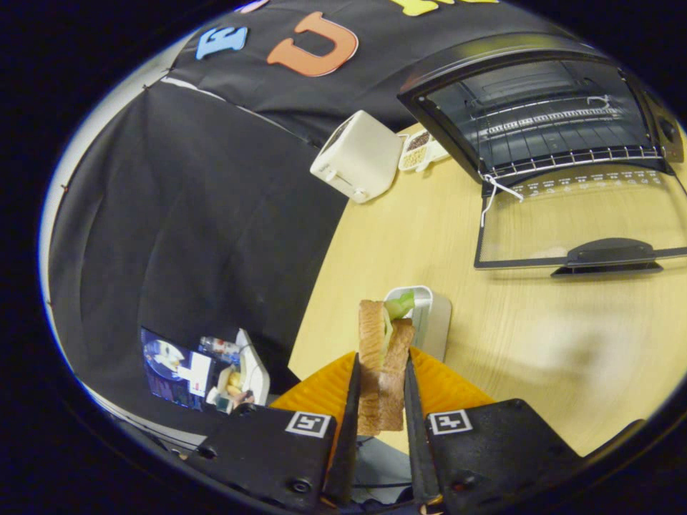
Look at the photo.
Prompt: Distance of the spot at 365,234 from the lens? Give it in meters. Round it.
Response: 0.47 m

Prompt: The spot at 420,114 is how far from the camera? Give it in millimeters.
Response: 182 mm

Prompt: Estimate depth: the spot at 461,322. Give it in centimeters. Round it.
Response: 23 cm

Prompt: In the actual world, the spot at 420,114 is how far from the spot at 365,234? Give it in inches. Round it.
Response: 12 in

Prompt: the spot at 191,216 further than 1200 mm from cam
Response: No

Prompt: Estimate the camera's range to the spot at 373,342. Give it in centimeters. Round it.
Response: 12 cm

